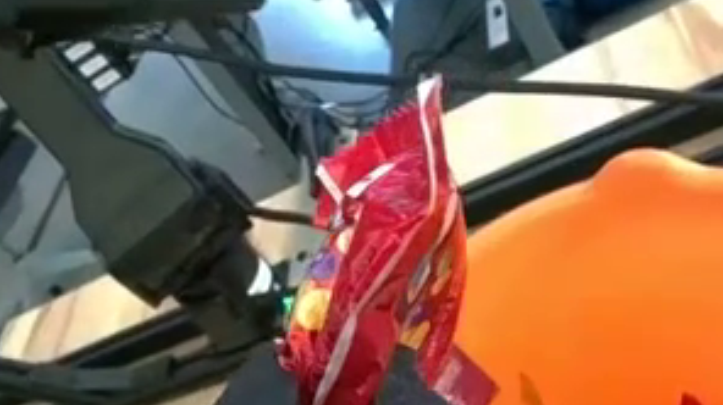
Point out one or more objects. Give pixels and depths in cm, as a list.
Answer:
- red wrapped candy (384, 250): 9.9 cm

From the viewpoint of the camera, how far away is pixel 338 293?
96 mm

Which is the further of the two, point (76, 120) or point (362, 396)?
point (76, 120)

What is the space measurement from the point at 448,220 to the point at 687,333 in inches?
9.22

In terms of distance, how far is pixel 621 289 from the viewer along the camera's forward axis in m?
0.304

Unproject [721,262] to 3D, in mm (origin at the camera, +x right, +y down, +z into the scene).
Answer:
(117, 20, 275)

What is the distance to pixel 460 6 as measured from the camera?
7.151 ft

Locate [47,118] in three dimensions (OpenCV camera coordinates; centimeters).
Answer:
(-17.6, -4.8, 43.2)

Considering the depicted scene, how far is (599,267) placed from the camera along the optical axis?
0.988 feet

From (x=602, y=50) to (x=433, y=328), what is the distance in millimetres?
509

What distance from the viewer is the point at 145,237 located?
0.445m

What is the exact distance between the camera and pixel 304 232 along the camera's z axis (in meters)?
0.590

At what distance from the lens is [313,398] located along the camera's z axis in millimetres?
89

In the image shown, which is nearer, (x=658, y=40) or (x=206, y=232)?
(x=206, y=232)

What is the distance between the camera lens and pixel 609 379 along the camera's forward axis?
330mm

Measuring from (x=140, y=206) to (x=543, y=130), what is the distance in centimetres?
27.2

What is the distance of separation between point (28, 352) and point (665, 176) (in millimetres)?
633

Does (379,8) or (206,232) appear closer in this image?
(206,232)
